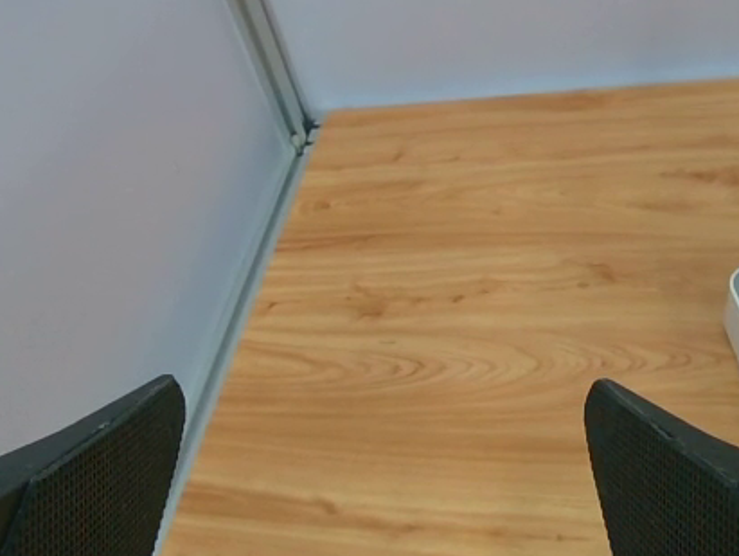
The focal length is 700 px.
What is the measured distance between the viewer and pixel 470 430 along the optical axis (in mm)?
473

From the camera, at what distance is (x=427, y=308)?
1.823 ft

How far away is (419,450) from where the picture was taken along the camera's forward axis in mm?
472

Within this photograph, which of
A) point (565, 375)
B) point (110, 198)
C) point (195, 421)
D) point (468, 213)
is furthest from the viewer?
point (468, 213)

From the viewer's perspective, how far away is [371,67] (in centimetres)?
75.2

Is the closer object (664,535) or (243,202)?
(664,535)

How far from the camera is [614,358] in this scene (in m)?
0.482

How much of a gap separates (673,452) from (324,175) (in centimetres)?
62.2

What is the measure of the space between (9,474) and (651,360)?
452 mm

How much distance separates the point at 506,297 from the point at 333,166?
0.830ft

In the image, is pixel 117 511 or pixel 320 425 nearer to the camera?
pixel 117 511

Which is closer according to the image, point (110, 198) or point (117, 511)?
point (117, 511)

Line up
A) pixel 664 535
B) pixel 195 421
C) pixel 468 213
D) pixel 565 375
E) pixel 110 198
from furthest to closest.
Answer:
pixel 468 213 → pixel 195 421 → pixel 110 198 → pixel 565 375 → pixel 664 535

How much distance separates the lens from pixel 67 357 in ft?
1.557

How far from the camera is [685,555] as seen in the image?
9.7 cm

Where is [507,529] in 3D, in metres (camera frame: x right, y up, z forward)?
(0.084, -0.154, 0.421)

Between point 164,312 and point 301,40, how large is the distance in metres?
0.338

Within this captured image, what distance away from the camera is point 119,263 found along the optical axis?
0.528 meters

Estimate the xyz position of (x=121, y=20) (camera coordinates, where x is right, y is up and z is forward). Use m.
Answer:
(-0.188, 0.194, 0.539)

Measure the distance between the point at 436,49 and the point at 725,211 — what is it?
1.080 ft

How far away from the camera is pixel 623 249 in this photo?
54.6cm

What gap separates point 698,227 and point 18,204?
485mm

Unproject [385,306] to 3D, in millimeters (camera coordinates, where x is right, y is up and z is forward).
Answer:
(13, -23, 567)
